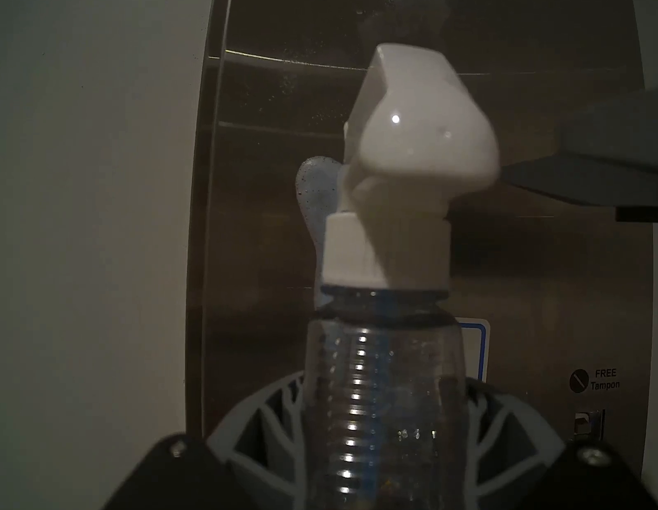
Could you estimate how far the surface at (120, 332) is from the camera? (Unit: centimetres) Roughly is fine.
about 22 centimetres
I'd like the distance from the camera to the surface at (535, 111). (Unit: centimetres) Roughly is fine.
about 24 centimetres
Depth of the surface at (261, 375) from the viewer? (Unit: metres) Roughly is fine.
about 0.22 metres
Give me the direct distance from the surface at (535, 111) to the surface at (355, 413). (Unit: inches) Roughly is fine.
about 10 inches
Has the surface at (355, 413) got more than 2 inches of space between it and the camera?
yes
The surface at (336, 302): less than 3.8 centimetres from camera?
no
